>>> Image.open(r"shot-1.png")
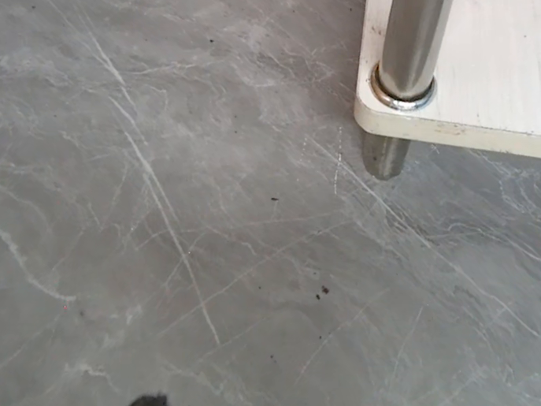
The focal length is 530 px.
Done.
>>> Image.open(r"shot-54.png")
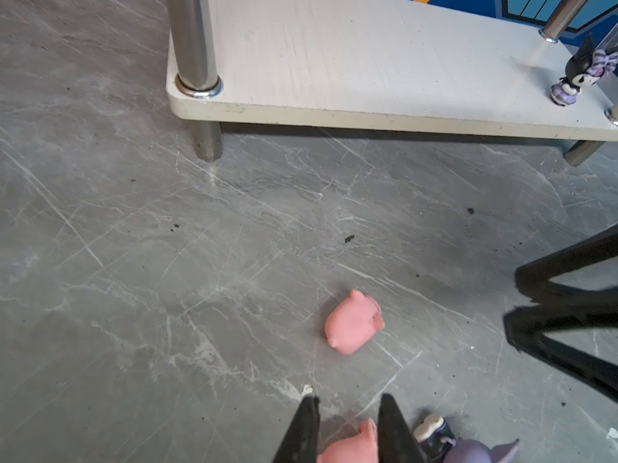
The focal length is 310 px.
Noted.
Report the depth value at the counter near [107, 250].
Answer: 235 millimeters
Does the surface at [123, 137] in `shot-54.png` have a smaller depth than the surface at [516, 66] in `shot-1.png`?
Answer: no
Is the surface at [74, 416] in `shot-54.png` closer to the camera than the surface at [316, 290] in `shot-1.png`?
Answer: yes
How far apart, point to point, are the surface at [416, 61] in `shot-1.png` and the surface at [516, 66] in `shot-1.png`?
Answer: 66 millimeters
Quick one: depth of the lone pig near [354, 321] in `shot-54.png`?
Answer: 208 millimeters
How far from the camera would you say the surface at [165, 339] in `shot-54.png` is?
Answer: 211 millimeters
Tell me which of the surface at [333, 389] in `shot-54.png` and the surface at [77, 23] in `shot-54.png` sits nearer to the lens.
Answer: the surface at [333, 389] in `shot-54.png`
